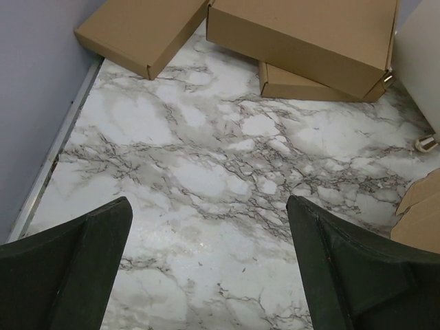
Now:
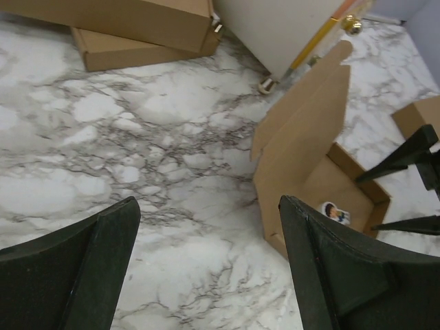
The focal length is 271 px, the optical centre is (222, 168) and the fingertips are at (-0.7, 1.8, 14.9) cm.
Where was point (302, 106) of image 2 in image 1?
out of view
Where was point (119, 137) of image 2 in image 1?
[270, 155]
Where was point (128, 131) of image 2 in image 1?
[278, 151]
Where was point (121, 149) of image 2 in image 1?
[268, 164]
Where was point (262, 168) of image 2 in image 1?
[402, 225]
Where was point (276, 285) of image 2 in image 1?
out of view
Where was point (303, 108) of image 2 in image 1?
out of view
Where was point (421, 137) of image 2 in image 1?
out of view
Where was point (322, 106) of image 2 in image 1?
out of view
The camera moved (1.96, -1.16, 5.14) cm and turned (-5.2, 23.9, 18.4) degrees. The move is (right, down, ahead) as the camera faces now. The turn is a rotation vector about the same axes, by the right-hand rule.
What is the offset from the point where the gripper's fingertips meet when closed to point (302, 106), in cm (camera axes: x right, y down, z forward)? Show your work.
In image 1: out of view, so can't triangulate
Depth ≈ 29.4 cm
Right of the camera = (x − centre x) × depth ÷ focal length = (302 − 222) × 29.4 ÷ 271 = 8.7 cm
Down from the camera = (y − centre y) × depth ÷ focal length = (106 − 168) × 29.4 ÷ 271 = -6.7 cm
Offset = (right, down, depth) − fingertips = (8.7, -6.7, 29.4) − (-0.7, 1.8, 14.9) = (9.4, -8.5, 14.5) cm
If I closed now, would that point be between the fingertips? no
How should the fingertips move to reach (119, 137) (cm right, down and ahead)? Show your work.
In image 1: (270, 155)
Lens distortion: small
Without the rotation = (270, 155) rotated by (5.2, -23.9, -18.4) degrees = (146, 133)
Parallax in x = 146 − 119 = 27 px
Pixels from centre = 146 − 222 = -76 px
Depth = (focal length × move right − pixels from centre × move ahead) ÷ parallax = (271 × 1.96 − (-76) × 5.14) ÷ 27 = (531.16 − (-390.64)) ÷ 27 = 921.8 ÷ 27 = 34.1 cm
Right of the camera = (x − centre x) × depth ÷ focal length = (119 − 222) × 34.1 ÷ 271 = -13.0 cm
Down from the camera = (y − centre y) × depth ÷ focal length = (137 − 168) × 34.1 ÷ 271 = -3.9 cm
Offset = (right, down, depth) − fingertips = (-13.0, -3.9, 34.1) − (-0.7, 1.8, 14.9) = (-12.3, -5.7, 19.2) cm
If I closed now, would that point be between the fingertips? no
